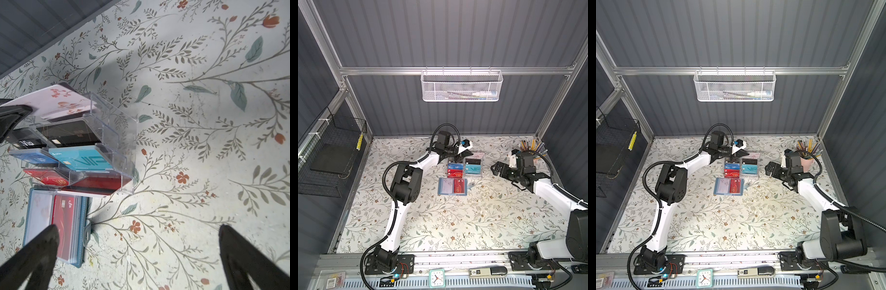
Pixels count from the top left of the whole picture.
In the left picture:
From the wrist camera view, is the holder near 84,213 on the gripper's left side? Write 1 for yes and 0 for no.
1
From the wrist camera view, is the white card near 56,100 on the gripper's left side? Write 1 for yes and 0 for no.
1
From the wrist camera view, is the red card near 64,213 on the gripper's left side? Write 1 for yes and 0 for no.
1
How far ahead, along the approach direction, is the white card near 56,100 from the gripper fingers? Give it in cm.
10.5 cm ahead.
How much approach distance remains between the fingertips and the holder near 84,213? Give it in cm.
About 12.1 cm, forward only.
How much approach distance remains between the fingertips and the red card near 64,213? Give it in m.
0.129 m ahead.
